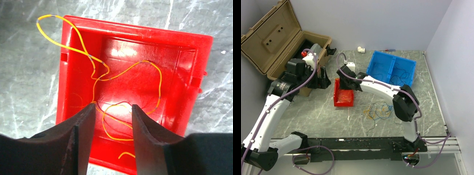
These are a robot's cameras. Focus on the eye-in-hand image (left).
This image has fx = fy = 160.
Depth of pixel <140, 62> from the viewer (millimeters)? About 201 mm
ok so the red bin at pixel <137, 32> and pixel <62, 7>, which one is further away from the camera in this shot Pixel <62, 7>
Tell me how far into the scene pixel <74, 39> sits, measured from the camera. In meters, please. About 0.139 m
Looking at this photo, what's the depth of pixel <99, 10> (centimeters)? About 20.0 cm
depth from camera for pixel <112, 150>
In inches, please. About 8.6 in
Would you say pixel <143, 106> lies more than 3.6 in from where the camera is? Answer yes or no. Yes
